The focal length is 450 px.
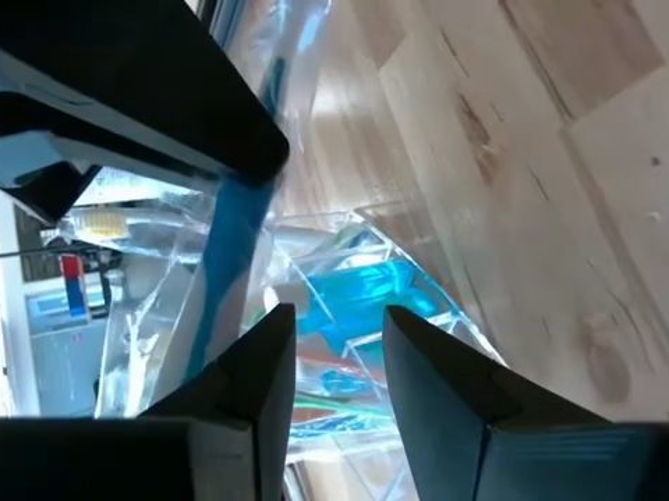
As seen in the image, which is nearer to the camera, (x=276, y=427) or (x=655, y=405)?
(x=276, y=427)

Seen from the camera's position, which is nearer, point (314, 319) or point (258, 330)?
point (258, 330)

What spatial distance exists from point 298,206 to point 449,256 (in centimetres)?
18.9

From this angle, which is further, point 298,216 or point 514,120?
point 298,216

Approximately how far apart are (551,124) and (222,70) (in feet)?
0.534

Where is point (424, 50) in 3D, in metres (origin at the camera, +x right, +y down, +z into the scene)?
(0.050, -0.112, 0.259)

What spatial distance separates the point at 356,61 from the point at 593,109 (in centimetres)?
17.0

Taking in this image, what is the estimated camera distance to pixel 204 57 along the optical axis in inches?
3.46

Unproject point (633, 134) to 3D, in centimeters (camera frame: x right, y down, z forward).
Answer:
(11.1, -4.3, 17.7)

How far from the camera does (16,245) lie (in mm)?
3724

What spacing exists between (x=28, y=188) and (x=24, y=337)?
14.884 ft

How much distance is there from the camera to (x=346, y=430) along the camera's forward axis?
22.7cm

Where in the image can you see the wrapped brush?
[234,265]

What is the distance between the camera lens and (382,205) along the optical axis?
12.35 inches

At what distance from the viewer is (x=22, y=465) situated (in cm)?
3.3

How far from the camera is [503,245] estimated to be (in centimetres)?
23.3

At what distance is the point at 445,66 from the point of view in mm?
248

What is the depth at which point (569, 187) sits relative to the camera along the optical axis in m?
0.200
